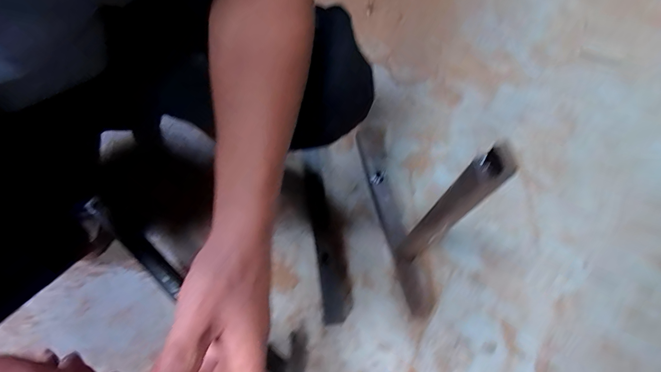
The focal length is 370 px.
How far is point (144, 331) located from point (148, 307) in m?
0.035

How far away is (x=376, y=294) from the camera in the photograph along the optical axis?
58.5cm

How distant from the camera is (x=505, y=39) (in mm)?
808

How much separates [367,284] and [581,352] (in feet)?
1.091

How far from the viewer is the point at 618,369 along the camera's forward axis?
548 mm

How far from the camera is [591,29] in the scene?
78.4 centimetres

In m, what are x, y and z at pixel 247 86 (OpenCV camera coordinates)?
(-0.062, -0.075, 0.281)

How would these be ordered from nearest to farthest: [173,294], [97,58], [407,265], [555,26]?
[97,58], [173,294], [407,265], [555,26]

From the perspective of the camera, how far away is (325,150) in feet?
2.265

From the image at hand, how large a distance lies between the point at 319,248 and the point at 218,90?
36.4cm

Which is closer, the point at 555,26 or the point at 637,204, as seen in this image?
the point at 637,204

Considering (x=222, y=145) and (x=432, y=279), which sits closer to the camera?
(x=222, y=145)

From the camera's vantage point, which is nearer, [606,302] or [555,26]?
[606,302]

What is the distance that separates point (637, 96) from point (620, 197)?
223 millimetres

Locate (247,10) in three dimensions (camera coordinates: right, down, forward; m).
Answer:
(-0.061, -0.129, 0.274)

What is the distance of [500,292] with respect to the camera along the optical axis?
1.943ft

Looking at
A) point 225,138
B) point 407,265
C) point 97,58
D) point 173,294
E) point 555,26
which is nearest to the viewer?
point 225,138

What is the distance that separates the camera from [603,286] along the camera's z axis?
23.30 inches

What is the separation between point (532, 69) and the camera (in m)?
0.777

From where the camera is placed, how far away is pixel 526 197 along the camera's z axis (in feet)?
2.068

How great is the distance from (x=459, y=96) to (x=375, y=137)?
0.633 ft

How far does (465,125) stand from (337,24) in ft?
1.399

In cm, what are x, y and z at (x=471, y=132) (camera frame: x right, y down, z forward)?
(26.7, -10.2, 70.8)
